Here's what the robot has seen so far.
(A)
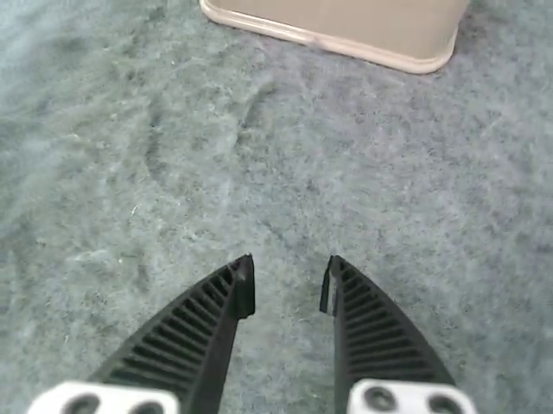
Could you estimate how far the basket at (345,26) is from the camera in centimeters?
20.0

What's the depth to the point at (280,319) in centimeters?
16.1

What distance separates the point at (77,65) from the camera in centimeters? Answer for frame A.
21.6

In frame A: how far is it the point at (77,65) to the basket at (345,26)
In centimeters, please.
14.5

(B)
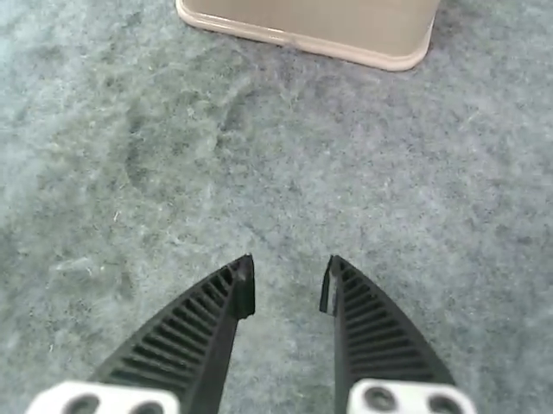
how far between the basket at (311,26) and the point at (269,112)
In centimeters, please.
5.1

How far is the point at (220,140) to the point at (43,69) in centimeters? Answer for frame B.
11.2

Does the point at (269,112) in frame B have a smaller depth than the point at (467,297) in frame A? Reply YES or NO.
NO.

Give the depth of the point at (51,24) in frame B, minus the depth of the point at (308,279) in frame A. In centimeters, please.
6.4

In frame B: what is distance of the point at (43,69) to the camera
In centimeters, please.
21.7

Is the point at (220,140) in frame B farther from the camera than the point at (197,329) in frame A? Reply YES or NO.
YES.

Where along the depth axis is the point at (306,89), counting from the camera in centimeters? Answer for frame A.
20.3

